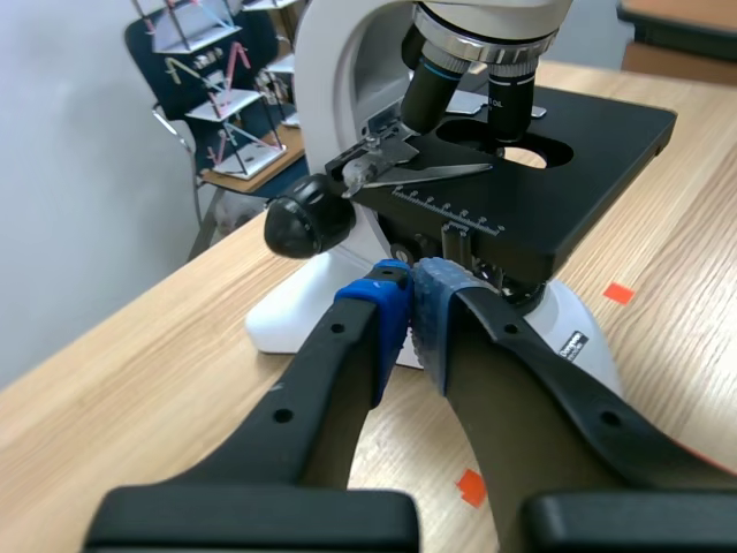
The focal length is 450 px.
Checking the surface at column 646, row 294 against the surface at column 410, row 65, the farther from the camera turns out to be the surface at column 646, row 294.
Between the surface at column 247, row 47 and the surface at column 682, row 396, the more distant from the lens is the surface at column 247, row 47.
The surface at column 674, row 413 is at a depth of 31.1 centimetres.
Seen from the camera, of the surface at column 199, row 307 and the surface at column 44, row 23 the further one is the surface at column 44, row 23.
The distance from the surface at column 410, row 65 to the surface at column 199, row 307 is 32.7 centimetres.
